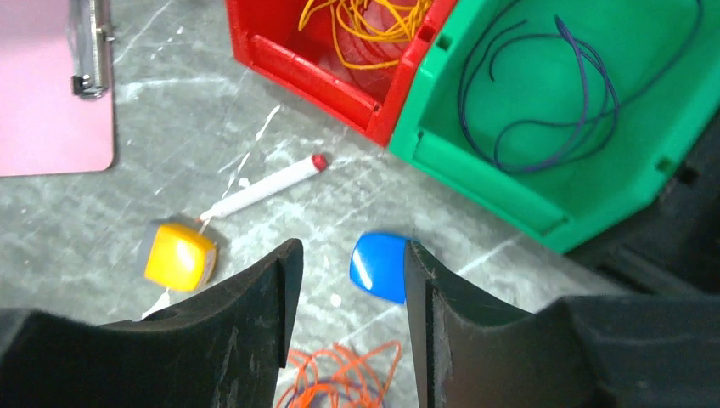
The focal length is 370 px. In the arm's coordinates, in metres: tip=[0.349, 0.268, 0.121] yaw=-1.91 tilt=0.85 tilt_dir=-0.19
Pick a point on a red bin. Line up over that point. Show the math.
Red bin: pixel (281, 51)
Going straight down, the gripper lands at: (386, 224)
Offset right in the picture ~ -0.059 m
Offset up in the picture ~ 0.108 m
Picture right, in the arm's axes = (cos(yaw), sin(yaw)) = (cos(-1.91), sin(-1.91)) = (-0.333, -0.943)
Picture up, in the arm's axes = (-sin(yaw), cos(yaw)) = (0.943, -0.333)
Move = offset right * picture right + offset up * picture up = -0.059 * (-0.333, -0.943) + 0.108 * (0.943, -0.333) = (0.121, 0.020) m
Goal = tip + move = (0.349, 0.268) + (0.121, 0.020) = (0.470, 0.288) m
Distance to move = sqrt(0.121**2 + 0.020**2) = 0.123 m
Lined up before moving (within 0.02 m)? 0.123 >= 0.02, so no
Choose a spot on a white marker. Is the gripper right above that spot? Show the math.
White marker: pixel (313, 165)
Going straight down, the gripper lands at: (386, 224)
Offset right in the picture ~ -0.051 m
Offset up in the picture ~ 0.041 m
Picture right, in the arm's axes = (cos(yaw), sin(yaw)) = (cos(-1.91), sin(-1.91)) = (-0.333, -0.943)
Picture up, in the arm's axes = (-sin(yaw), cos(yaw)) = (0.943, -0.333)
Move = offset right * picture right + offset up * picture up = -0.051 * (-0.333, -0.943) + 0.041 * (0.943, -0.333) = (0.056, 0.034) m
Goal = tip + move = (0.349, 0.268) + (0.056, 0.034) = (0.405, 0.302) m
Distance to move = sqrt(0.056**2 + 0.034**2) = 0.066 m
Lined up (within 0.02 m)? 0.066 >= 0.02, so no
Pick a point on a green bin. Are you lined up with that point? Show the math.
Green bin: pixel (621, 178)
Going straight down, the gripper lands at: (386, 224)
Offset right in the picture ~ 0.122 m
Offset up in the picture ~ 0.030 m
Picture right, in the arm's axes = (cos(yaw), sin(yaw)) = (cos(-1.91), sin(-1.91)) = (-0.333, -0.943)
Picture up, in the arm's axes = (-sin(yaw), cos(yaw)) = (0.943, -0.333)
Move = offset right * picture right + offset up * picture up = 0.122 * (-0.333, -0.943) + 0.030 * (0.943, -0.333) = (-0.012, -0.125) m
Goal = tip + move = (0.349, 0.268) + (-0.012, -0.125) = (0.337, 0.143) m
Distance to move = sqrt((-0.012)**2 + (-0.125)**2) = 0.126 m
Lined up (within 0.02 m)? 0.126 >= 0.02, so no
